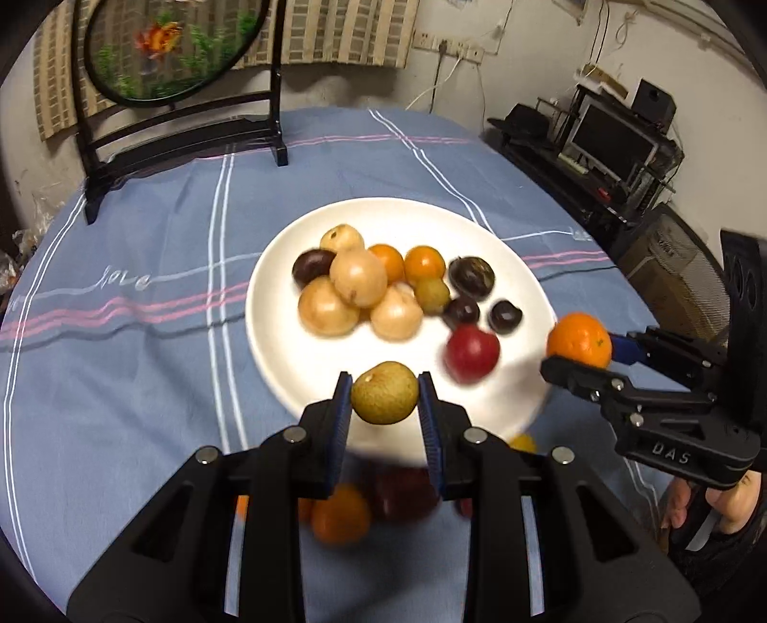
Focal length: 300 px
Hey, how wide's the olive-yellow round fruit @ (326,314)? Approx. 4.4 centimetres
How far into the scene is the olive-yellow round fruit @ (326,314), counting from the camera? Approx. 20.2 centimetres
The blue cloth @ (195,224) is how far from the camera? Approx. 28.0 centimetres
